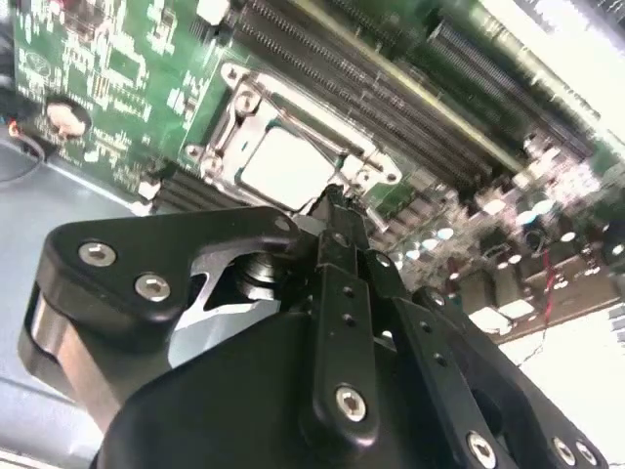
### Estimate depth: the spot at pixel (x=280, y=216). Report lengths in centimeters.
11.2 centimeters.

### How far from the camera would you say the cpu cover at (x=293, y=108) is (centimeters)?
18.1 centimeters.

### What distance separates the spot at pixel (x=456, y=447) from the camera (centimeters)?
6.1 centimeters.

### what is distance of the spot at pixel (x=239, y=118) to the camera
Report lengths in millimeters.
190 millimeters.

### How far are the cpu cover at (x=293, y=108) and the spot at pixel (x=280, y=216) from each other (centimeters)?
8.7 centimeters.

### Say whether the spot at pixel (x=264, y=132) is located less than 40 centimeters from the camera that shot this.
Yes.

